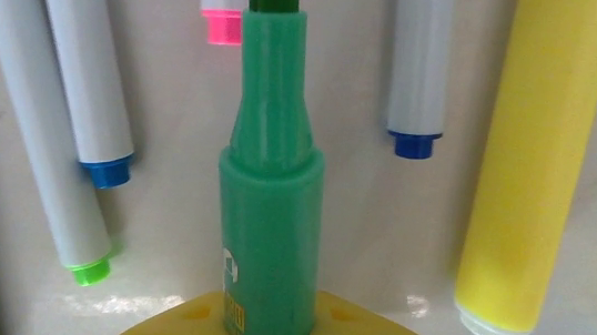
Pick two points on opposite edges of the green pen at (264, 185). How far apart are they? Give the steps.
Real span ≈ 1.4 cm
Endpoints: (221, 185), (322, 185)
Apparent span = 322 - 221 = 101 px
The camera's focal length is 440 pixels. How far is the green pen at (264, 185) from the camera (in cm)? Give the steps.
Depth = focal length · real span / apparent span = 440 · 1.4 / 101 = 6.1 cm
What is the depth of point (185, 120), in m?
0.085
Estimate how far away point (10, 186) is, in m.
0.091
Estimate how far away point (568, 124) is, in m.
0.071
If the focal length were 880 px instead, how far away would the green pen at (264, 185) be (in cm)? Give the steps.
Depth = focal length · real span / apparent span = 880 · 1.4 / 101 = 12.2 cm
